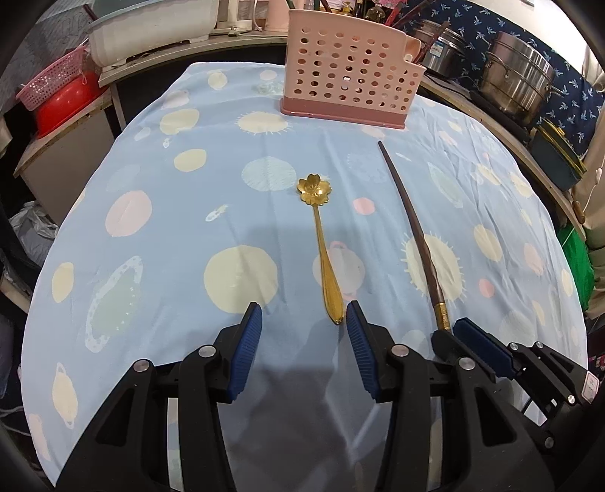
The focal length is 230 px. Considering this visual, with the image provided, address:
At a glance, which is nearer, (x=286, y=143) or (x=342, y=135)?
(x=286, y=143)

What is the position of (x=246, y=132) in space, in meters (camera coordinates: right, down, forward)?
(-0.064, -0.127, 0.234)

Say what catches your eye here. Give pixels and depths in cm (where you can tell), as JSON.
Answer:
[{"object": "gold flower-bowl spoon", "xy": [321, 242], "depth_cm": 16.5}, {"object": "dark brown chopstick", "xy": [417, 231], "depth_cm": 18.1}, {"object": "red bowl", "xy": [57, 95]}, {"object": "blue dotted tablecloth", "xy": [189, 212], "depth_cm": 16.4}, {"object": "pink perforated utensil holder", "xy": [348, 87], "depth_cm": 24.2}]

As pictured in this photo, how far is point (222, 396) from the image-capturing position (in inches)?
2.46

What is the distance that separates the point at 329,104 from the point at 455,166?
0.193 m

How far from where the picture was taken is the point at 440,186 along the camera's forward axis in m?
0.228

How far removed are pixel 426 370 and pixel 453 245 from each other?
0.514ft

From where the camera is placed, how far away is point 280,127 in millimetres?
248

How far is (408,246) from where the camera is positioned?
17.1 cm

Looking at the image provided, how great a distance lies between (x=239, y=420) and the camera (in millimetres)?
91

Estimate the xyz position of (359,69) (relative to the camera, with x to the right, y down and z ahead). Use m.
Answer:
(0.068, -0.216, 0.219)

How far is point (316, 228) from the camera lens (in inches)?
6.74

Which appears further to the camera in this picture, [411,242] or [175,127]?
[175,127]

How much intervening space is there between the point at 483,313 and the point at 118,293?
0.275 m

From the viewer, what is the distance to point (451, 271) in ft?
0.538

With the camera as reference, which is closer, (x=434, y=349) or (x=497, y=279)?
(x=434, y=349)

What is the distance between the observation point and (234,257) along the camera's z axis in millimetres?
148
